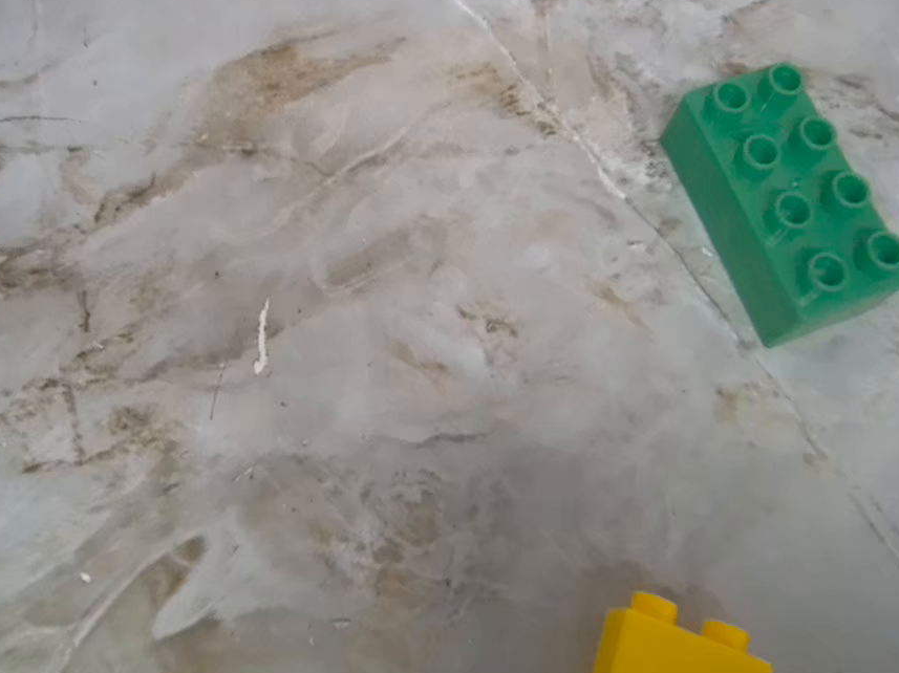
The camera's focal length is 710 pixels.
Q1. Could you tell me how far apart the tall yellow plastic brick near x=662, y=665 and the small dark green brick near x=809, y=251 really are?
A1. 9.7 cm

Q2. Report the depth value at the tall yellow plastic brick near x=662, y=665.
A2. 14.4 cm

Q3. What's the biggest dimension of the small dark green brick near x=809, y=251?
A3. 6.3 cm

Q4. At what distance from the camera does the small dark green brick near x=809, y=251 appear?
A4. 17.1 cm

